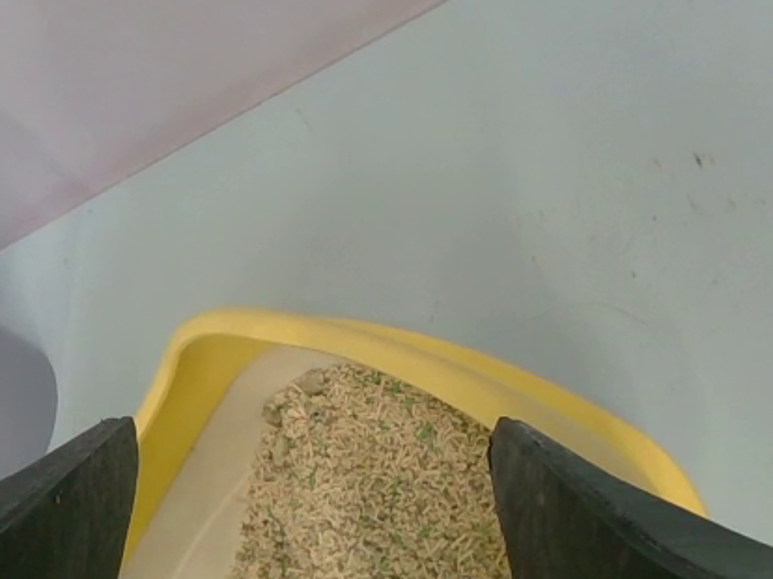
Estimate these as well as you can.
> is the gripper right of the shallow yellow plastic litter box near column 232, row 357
yes
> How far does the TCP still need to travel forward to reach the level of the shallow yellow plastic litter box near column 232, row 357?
around 15.9cm
